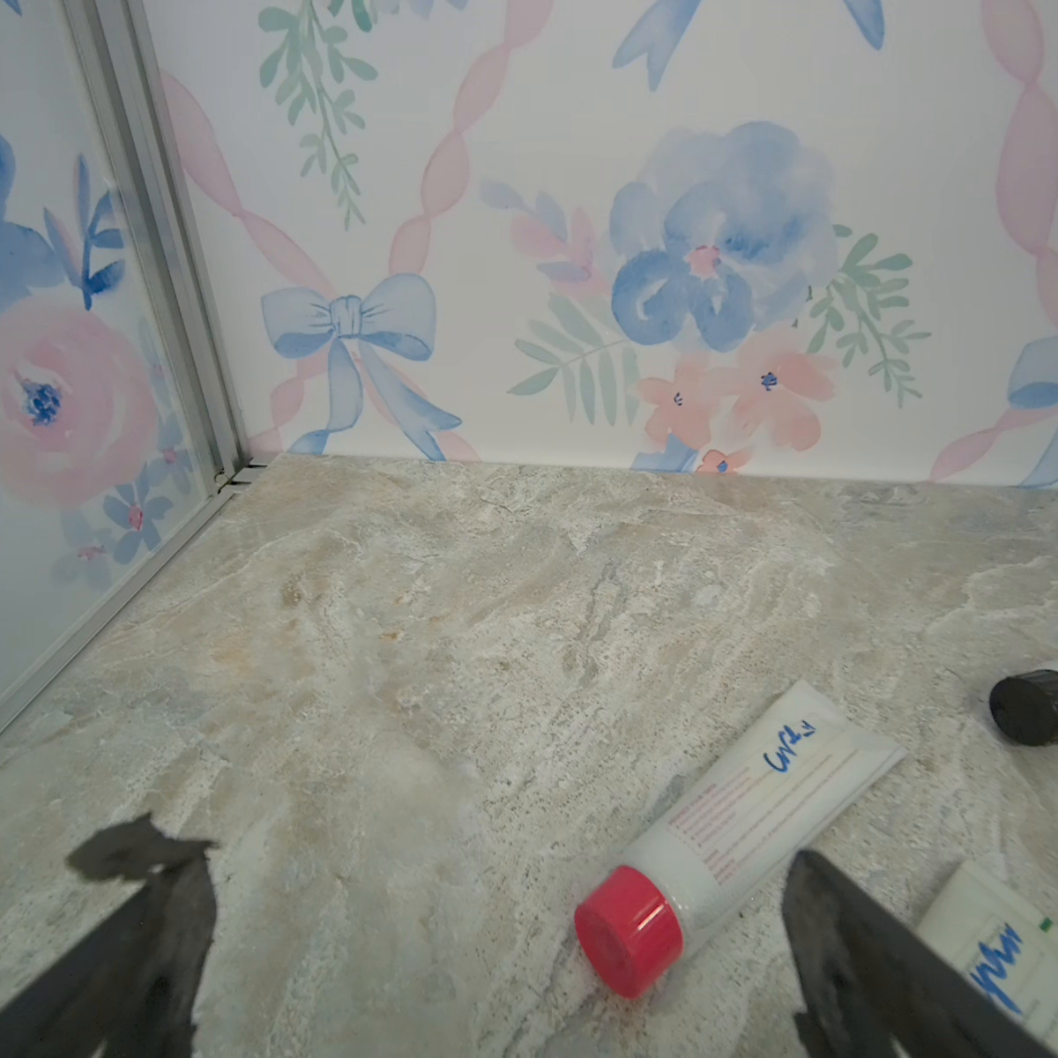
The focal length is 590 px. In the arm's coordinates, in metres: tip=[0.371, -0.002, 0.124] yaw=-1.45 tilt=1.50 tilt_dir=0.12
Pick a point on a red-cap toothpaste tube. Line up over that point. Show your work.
Red-cap toothpaste tube: at (739, 823)
Spot straight below the gripper: below the picture
Offset right in the picture ~ 0.077 m
Offset up in the picture ~ 0.067 m
Picture right, in the arm's axes = (cos(yaw), sin(yaw)) = (cos(-1.45), sin(-1.45)) = (0.121, -0.993)
Picture up, in the arm's axes = (-sin(yaw), cos(yaw)) = (0.993, 0.121)
Move = offset right * picture right + offset up * picture up = 0.077 * (0.121, -0.993) + 0.067 * (0.993, 0.121) = (0.076, -0.068) m
Target = tip + move = (0.371, -0.002) + (0.076, -0.068) = (0.447, -0.070) m
Distance to move = sqrt(0.076**2 + (-0.068)**2) = 0.102 m
Already lined up (within 0.02 m)? 0.102 >= 0.02, so no
